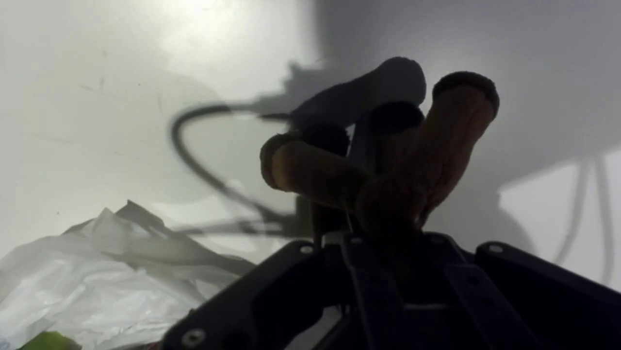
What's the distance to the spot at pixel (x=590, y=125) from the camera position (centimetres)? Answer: 24.0 centimetres
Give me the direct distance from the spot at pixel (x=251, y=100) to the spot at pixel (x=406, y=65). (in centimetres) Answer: 9.7 centimetres
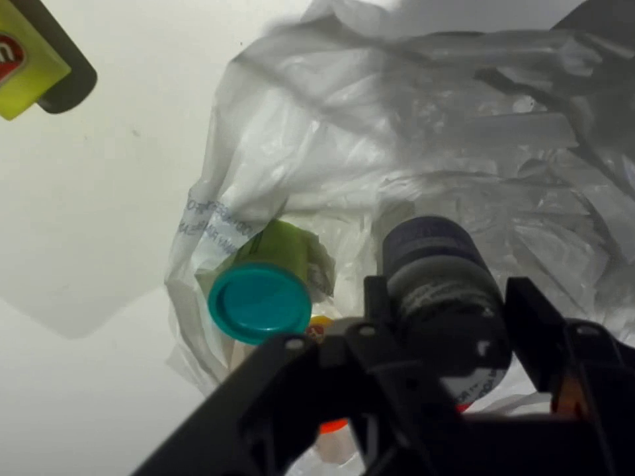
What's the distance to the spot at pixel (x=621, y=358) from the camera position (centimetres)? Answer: 10.8 centimetres
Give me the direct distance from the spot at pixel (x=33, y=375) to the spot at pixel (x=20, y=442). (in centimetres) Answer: 8.5 centimetres
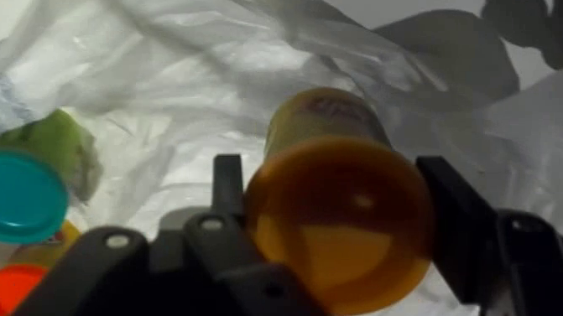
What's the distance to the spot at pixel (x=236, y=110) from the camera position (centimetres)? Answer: 30.2 centimetres
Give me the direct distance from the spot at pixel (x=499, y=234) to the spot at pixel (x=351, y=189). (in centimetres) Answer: 3.8 centimetres
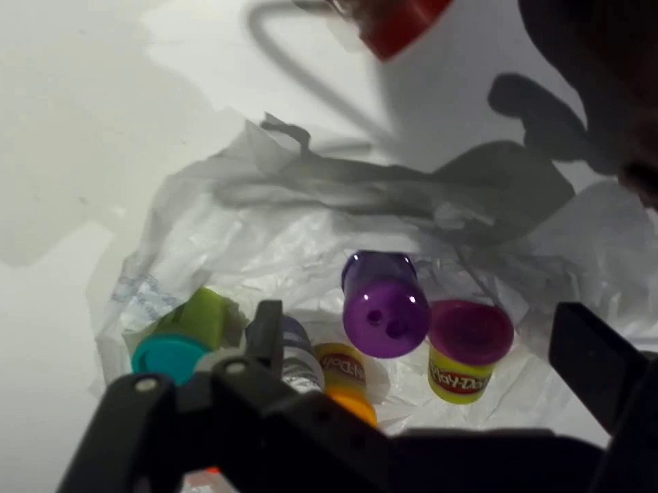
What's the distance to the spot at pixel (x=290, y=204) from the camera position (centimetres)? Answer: 26.2 centimetres
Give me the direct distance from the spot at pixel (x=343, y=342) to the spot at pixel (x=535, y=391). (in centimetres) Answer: 12.8 centimetres
